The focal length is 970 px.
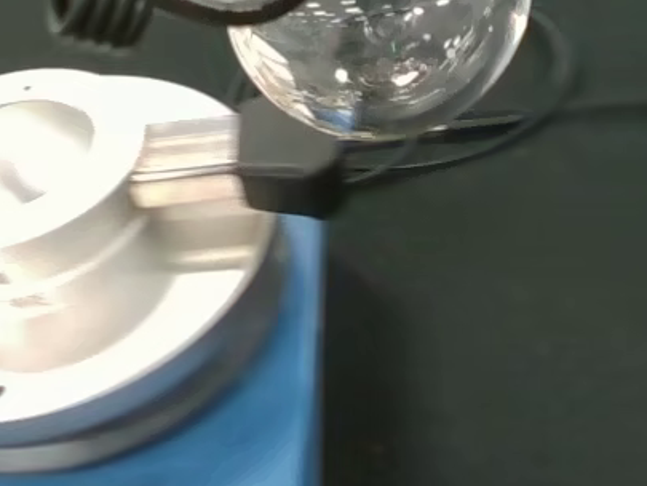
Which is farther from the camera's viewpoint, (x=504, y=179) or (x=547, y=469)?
(x=504, y=179)

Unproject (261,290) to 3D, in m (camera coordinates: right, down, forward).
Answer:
(-0.018, 0.014, 0.286)

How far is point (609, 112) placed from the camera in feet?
1.451

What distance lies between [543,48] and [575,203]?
10.8cm

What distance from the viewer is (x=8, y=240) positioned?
0.857 feet

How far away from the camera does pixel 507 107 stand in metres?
0.451

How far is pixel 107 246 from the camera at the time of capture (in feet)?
0.905

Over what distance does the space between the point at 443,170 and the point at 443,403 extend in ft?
0.397

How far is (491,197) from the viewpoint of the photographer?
1.354 ft

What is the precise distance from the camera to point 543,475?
323 millimetres

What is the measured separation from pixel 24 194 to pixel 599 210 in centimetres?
22.9

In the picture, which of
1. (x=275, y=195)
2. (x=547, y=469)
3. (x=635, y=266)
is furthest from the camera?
(x=635, y=266)

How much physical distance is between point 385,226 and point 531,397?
99 mm

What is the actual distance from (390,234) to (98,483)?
174mm

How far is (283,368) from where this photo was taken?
295 mm

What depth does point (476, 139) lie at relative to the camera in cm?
43.9

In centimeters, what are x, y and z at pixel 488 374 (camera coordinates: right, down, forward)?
(5.9, 4.7, 35.1)

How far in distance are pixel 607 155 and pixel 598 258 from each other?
6.1 cm

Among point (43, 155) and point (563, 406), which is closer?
point (43, 155)

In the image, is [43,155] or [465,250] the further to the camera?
[465,250]

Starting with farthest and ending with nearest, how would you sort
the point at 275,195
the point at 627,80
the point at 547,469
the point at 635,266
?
the point at 627,80 → the point at 635,266 → the point at 547,469 → the point at 275,195

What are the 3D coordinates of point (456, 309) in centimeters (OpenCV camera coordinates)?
(5.0, 2.5, 37.3)

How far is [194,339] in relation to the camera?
0.869 ft
